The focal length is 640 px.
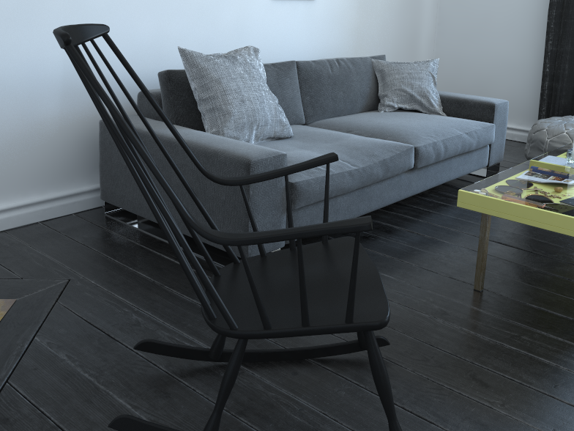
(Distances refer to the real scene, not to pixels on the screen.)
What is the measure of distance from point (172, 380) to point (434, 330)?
89 cm

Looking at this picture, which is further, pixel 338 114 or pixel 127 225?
pixel 338 114

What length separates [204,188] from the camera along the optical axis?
2613 mm

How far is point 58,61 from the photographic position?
2950 millimetres

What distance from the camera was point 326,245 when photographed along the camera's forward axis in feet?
6.26

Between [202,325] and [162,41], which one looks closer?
[202,325]

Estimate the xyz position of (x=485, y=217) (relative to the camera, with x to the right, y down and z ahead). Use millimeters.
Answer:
(749, 5, 2447)

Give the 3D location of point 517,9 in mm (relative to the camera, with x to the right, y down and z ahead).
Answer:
(1818, -1620, 4940)

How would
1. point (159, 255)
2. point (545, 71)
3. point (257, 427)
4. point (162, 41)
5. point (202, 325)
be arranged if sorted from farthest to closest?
point (545, 71) → point (162, 41) → point (159, 255) → point (202, 325) → point (257, 427)

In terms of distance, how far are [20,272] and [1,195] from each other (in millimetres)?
543

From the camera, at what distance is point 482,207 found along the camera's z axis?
238cm

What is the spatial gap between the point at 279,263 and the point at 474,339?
0.79m

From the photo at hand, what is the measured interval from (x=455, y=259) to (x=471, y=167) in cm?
121

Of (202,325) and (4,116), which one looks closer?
(202,325)

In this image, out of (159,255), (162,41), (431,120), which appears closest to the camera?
(159,255)

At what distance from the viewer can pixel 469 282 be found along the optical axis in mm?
2615

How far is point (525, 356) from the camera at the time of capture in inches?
83.2

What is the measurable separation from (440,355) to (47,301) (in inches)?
53.6

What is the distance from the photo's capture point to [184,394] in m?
1.86

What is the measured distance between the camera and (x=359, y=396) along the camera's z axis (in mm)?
1884

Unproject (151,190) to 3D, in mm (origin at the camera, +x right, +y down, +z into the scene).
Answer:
(-302, -56, 1444)

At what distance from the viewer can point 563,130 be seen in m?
4.03

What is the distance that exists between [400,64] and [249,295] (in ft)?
9.41
